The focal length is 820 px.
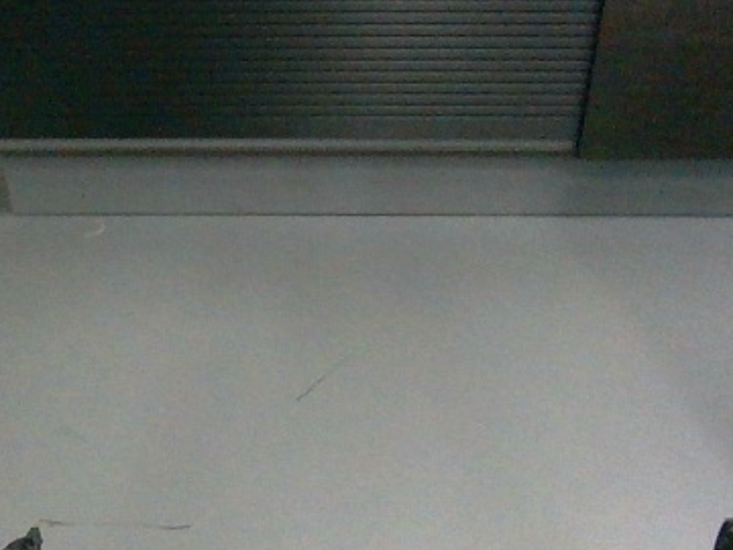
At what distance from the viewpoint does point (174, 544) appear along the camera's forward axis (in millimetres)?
935

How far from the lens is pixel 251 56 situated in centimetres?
166.9

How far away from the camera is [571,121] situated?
5.675ft

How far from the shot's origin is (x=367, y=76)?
66.61 inches

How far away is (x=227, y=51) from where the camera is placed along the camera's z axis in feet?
5.461

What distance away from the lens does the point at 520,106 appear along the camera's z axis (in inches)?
67.68

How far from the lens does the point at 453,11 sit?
5.414ft

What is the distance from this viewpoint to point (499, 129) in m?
1.736

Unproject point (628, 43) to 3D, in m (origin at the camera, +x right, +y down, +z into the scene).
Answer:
(0.484, -0.426, 1.637)

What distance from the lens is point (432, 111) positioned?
1719mm
